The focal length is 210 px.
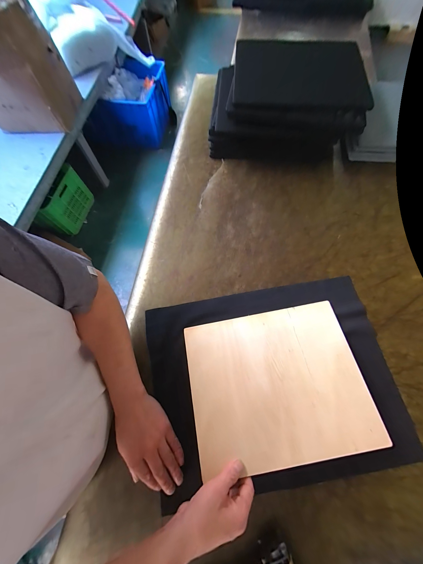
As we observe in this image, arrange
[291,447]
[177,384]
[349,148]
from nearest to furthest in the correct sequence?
[291,447]
[177,384]
[349,148]

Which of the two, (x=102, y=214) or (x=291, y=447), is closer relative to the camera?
(x=291, y=447)

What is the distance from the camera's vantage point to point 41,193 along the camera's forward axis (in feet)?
4.023

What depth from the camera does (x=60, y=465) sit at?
0.259 meters

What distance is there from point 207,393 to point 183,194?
1.625 ft

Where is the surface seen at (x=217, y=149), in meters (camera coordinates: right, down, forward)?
(0.018, -0.381, 0.600)

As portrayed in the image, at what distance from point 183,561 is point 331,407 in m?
0.300

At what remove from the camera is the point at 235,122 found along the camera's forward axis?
1.695ft

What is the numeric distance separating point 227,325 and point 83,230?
1.687 meters

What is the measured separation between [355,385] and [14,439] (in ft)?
1.604

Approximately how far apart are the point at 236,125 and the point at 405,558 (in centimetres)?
87.8

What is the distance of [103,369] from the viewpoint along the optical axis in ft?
1.206

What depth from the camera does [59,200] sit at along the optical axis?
139.7 cm

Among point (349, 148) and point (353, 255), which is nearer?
point (353, 255)

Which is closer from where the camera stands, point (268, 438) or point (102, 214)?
point (268, 438)

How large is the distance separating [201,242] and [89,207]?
160.7 centimetres

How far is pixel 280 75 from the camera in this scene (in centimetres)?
59.3

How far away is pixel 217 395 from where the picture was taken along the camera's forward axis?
1.316 ft

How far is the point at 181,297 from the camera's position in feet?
1.579

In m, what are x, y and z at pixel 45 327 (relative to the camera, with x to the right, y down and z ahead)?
(-0.197, 0.054, 0.248)

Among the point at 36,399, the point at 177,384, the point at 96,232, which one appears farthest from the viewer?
the point at 96,232

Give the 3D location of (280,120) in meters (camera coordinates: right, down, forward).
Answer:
(0.169, -0.394, 0.510)

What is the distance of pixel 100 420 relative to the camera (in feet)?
1.112
